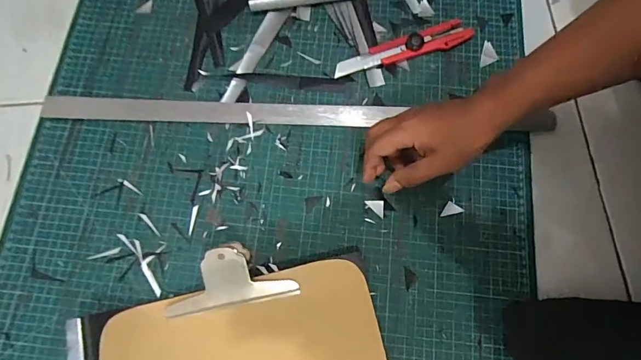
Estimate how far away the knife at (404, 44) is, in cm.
50.4
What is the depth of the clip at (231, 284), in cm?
41.4
